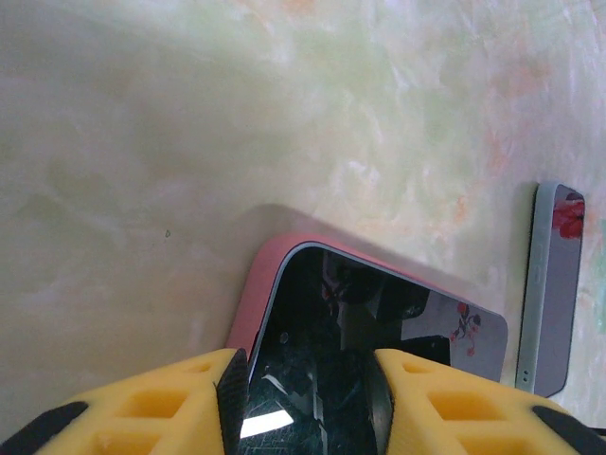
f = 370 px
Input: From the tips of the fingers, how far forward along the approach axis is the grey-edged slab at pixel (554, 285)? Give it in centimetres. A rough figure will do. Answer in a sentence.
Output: Depth-wise, along the approach, the grey-edged slab at pixel (554, 285) lies in front of the fingers by 13 cm.
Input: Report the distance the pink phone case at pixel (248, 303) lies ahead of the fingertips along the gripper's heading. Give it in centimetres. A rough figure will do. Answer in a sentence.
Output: In the gripper's forward direction, the gap from the tips to the pink phone case at pixel (248, 303) measures 1 cm.
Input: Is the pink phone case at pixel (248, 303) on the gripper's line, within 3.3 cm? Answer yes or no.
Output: Yes.
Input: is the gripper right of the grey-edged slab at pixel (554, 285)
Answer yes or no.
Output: No.
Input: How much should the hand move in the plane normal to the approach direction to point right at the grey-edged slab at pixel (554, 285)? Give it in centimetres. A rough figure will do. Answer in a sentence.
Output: The in-plane displacement from the gripper axis to the grey-edged slab at pixel (554, 285) amounts to 17 cm to the right and 8 cm down.
